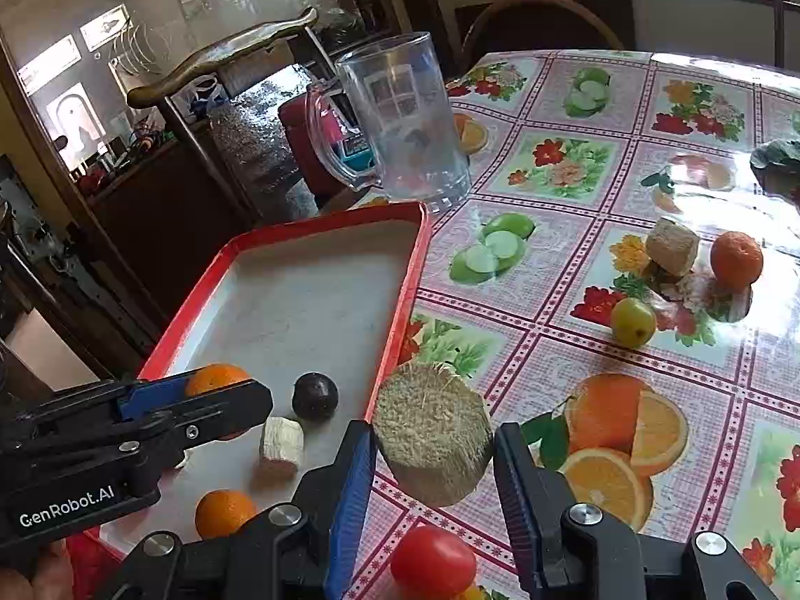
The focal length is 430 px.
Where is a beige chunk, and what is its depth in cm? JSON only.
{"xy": [429, 420], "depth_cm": 11.2}
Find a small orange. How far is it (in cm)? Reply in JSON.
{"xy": [223, 512], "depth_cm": 17.8}
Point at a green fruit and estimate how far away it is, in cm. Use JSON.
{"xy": [632, 318], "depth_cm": 20.9}
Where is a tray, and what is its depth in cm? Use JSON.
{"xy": [320, 293], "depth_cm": 32.7}
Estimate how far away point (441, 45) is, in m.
1.571
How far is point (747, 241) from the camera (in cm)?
20.5
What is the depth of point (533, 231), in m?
0.313
